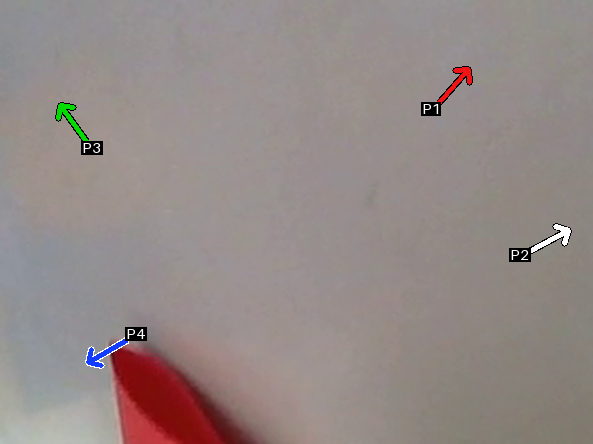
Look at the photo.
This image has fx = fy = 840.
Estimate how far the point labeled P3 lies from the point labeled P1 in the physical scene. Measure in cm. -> ~9.5cm.
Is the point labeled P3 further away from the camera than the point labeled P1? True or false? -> True.
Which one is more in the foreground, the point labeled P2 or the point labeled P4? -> The point labeled P2.
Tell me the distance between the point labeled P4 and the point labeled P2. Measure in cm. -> ~12.5cm.
